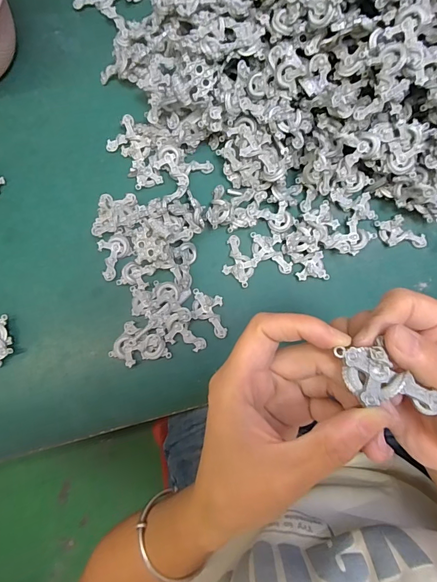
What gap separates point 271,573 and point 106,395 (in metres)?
0.188

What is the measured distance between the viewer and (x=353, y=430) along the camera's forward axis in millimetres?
160

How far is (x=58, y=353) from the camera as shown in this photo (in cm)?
34.5

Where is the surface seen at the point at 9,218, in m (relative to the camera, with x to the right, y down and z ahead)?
(-0.216, -0.075, 0.358)

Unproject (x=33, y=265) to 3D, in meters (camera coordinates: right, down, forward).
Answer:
(-0.187, -0.026, 0.353)

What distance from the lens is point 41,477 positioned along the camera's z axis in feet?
3.200

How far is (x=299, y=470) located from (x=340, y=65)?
337 millimetres

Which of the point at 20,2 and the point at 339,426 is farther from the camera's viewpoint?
the point at 20,2

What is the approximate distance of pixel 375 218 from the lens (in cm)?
37.5

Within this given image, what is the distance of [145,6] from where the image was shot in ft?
1.314

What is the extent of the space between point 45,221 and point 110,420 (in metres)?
0.208

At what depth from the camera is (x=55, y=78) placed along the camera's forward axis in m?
0.385

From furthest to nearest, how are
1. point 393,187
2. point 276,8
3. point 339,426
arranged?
point 393,187 → point 276,8 → point 339,426

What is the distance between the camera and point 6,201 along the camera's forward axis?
0.361 metres

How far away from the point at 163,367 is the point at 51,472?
87.1 cm

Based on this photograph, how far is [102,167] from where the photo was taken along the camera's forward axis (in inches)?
14.70

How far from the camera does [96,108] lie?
38.3cm

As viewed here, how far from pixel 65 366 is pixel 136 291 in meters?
0.099

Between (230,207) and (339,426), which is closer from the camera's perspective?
(339,426)

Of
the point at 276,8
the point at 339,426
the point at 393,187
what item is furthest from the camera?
the point at 393,187

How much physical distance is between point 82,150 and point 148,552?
0.367 meters

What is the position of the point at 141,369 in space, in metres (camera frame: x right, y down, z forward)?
(-0.075, 0.074, 0.344)
